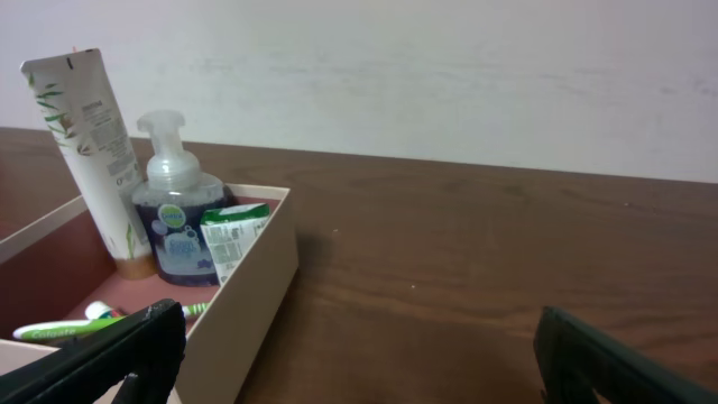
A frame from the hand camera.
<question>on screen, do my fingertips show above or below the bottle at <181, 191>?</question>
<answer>In the shot, the fingertips are below the bottle at <181, 191>.</answer>
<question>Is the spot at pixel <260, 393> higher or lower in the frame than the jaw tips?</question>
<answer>In the frame, the spot at pixel <260, 393> appears lower than the jaw tips.</answer>
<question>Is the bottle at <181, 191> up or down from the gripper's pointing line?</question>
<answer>It's down in the gripper's frame.</answer>
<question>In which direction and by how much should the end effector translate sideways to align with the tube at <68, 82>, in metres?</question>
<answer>Should be 0.221 m left.</answer>
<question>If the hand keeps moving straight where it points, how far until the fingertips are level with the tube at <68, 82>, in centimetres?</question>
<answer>Around 21.5 cm forward.</answer>
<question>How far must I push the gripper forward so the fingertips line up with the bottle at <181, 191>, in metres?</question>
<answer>0.206 m from the fingertips.</answer>
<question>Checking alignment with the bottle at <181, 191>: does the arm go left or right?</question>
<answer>For the bottle at <181, 191>, it's left.</answer>
